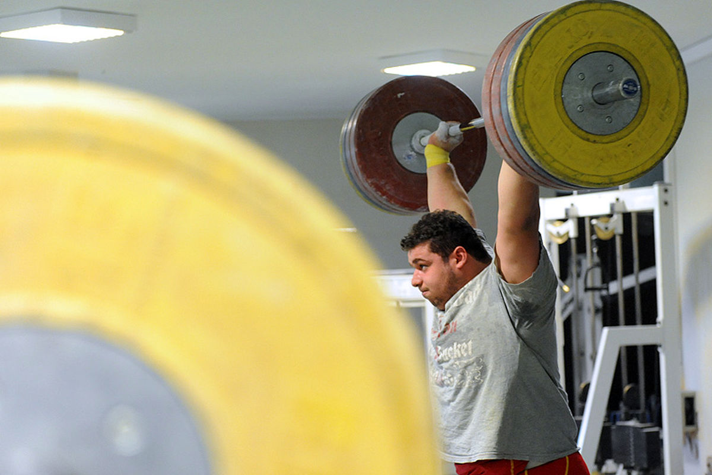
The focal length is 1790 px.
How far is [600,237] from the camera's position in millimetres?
9586

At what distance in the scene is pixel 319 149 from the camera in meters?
13.7

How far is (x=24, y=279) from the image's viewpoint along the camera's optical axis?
2.73ft

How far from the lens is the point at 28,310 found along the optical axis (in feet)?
2.72

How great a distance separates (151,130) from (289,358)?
132 millimetres

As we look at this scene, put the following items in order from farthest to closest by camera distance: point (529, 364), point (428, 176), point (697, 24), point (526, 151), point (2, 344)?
point (697, 24), point (428, 176), point (529, 364), point (526, 151), point (2, 344)

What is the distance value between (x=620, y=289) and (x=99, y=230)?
29.5 feet

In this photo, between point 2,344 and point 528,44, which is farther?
point 528,44

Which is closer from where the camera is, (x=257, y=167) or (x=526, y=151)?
(x=257, y=167)

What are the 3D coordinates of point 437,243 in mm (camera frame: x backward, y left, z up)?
(-4883, -223, -15)

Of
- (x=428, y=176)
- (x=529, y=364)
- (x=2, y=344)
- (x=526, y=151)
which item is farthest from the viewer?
(x=428, y=176)

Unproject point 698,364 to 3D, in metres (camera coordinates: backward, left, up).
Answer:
(-9.85, -1.89, -0.70)

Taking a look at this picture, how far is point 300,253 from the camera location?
2.89 feet

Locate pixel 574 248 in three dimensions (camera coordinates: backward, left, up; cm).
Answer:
(-1025, -125, -6)

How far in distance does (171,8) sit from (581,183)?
4100mm

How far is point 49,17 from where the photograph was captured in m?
7.62

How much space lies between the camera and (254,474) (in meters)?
0.83

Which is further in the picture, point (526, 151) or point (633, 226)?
point (633, 226)

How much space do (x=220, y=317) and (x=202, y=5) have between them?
681 centimetres

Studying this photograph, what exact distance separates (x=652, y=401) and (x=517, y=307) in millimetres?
5433

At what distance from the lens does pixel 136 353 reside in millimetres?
839

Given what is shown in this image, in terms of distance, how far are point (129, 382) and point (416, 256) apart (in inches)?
163

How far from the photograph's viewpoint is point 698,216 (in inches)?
390
